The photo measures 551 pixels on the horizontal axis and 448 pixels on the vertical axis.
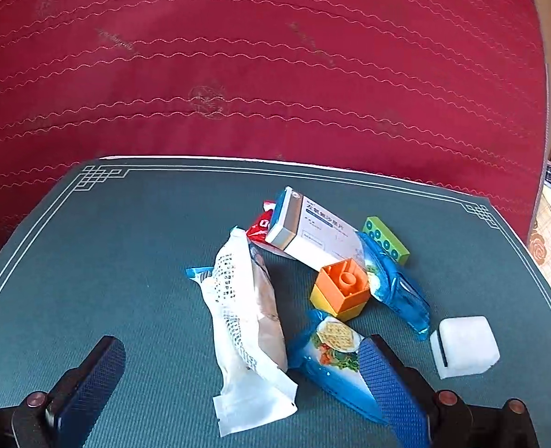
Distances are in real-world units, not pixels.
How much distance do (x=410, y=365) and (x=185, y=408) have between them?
0.563 feet

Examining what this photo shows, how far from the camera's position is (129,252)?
24.8 centimetres

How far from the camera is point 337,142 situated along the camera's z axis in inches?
18.33

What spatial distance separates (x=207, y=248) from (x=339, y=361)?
162mm

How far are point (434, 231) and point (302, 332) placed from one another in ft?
0.85

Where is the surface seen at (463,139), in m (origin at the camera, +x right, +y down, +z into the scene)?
(0.399, -0.186, 0.491)

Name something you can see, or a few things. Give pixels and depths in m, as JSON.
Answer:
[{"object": "red packet", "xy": [257, 224], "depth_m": 0.266}, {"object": "teal mat", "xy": [102, 254], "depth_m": 0.241}, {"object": "white block", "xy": [465, 346], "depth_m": 0.177}, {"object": "green brick", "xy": [387, 240], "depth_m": 0.267}, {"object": "white wrapper", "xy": [246, 337], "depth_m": 0.149}, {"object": "long blue packet", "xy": [399, 286], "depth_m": 0.175}]

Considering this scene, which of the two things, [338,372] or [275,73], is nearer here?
[338,372]

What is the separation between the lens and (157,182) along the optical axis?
0.35 metres

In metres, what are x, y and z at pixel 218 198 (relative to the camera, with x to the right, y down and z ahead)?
(-0.068, -0.032, 0.340)

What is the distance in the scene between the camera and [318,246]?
22.2 centimetres

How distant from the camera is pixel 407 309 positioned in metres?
0.19

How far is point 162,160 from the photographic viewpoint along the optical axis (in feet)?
1.34

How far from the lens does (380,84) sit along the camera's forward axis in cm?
44.1

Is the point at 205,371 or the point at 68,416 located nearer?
the point at 68,416

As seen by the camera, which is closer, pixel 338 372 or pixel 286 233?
pixel 338 372

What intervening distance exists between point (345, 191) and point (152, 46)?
0.36 m

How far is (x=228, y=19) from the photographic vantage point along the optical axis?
35.5 centimetres
